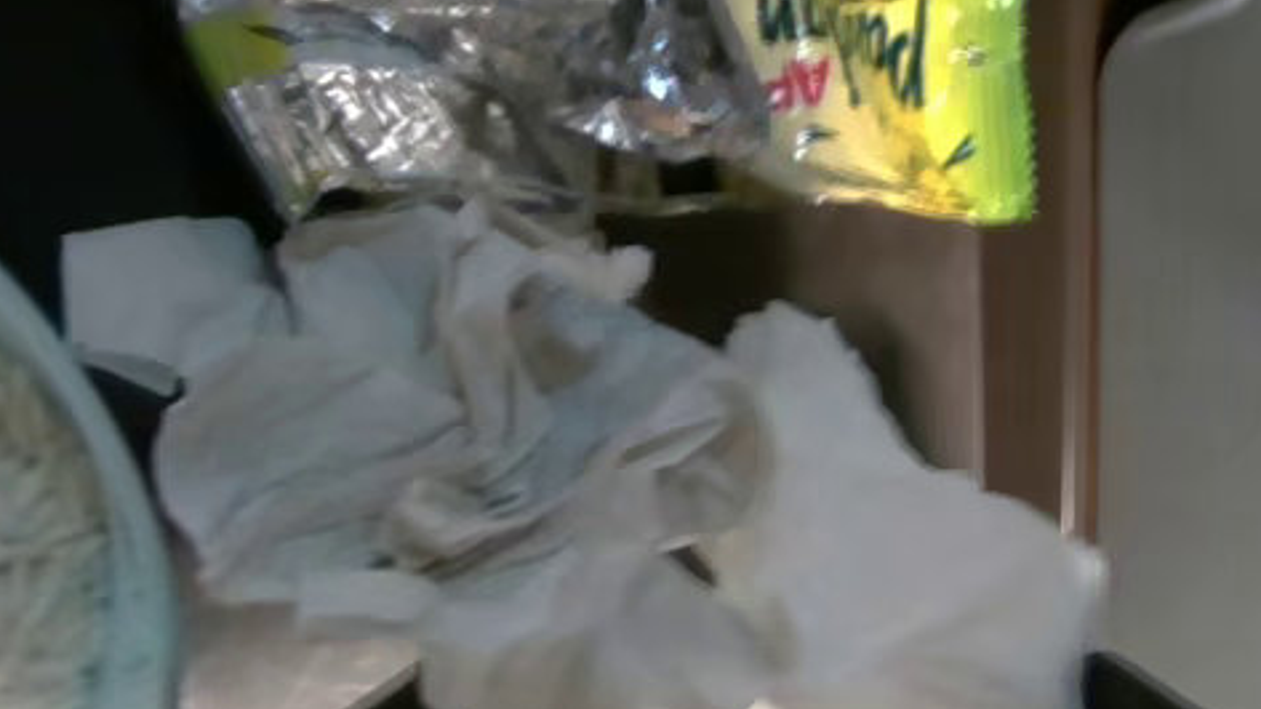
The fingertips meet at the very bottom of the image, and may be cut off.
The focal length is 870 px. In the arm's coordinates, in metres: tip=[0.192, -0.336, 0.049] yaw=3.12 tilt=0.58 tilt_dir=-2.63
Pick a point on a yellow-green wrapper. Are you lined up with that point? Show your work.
Yellow-green wrapper: at (875, 3)
Spot straight below the gripper: (591, 550)
Gap right in the picture ≈ 0.048 m
Gap up in the picture ≈ 0.089 m
Picture right, in the arm's axes = (cos(yaw), sin(yaw)) = (cos(3.12), sin(3.12)) = (-1.000, 0.022)
Picture up, in the arm's axes = (-sin(yaw), cos(yaw)) = (-0.022, -1.000)
Move = gap right * picture right + gap up * picture up = 0.048 * (-1.000, 0.022) + 0.089 * (-0.022, -1.000) = (-0.050, -0.088) m
New position = tip + move = (0.192, -0.336) + (-0.050, -0.088) = (0.142, -0.424) m
Length of the move = sqrt((-0.050)^2 + (-0.088)^2) = 0.101 m
Lined up (within 0.02 m)? 0.101 >= 0.02, so no
